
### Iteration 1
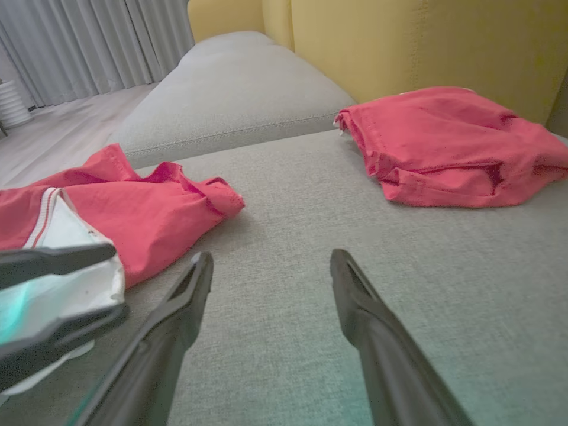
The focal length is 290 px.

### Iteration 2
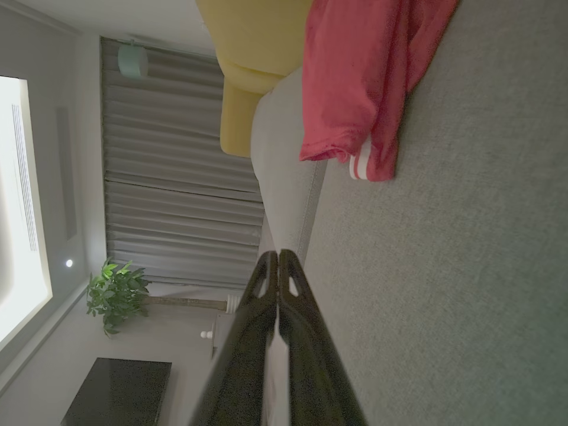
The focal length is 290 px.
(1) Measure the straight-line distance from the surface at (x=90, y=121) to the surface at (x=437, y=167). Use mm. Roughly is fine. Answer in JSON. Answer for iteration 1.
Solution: {"estimate_mm": 2680}
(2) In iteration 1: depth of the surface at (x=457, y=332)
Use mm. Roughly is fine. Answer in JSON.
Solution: {"estimate_mm": 137}
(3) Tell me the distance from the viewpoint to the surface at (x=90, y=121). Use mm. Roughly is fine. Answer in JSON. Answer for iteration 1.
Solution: {"estimate_mm": 2239}
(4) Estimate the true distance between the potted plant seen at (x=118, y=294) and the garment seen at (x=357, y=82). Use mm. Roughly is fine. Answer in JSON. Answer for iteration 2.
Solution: {"estimate_mm": 3600}
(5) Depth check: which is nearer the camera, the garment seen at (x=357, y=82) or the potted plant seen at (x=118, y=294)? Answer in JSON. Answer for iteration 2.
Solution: {"estimate": "garment"}
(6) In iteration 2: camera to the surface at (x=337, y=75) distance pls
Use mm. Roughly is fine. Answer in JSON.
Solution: {"estimate_mm": 227}
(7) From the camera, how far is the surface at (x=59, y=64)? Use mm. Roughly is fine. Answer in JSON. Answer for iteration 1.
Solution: {"estimate_mm": 3009}
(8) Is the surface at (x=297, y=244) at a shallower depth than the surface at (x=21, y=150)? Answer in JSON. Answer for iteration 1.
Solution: {"estimate": true}
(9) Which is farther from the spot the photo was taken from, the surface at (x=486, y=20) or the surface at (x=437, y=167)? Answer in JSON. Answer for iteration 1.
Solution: {"estimate": "surface at (x=486, y=20)"}
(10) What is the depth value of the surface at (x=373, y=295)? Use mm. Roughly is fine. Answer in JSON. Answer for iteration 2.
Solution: {"estimate_mm": 215}
